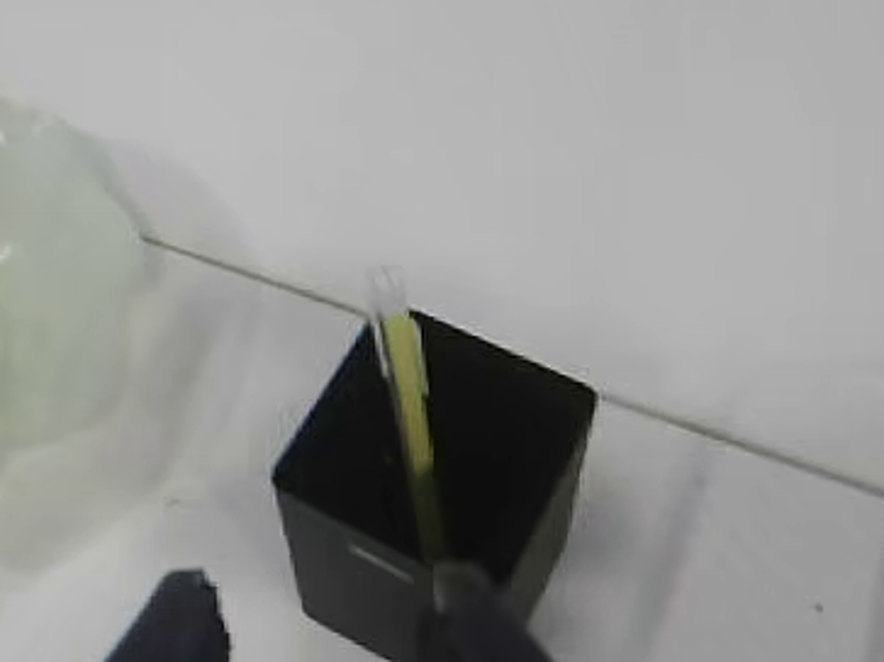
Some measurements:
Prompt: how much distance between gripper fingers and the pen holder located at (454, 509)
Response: about 0.315 metres

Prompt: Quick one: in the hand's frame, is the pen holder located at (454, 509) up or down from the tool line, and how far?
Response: down: 0.156 metres

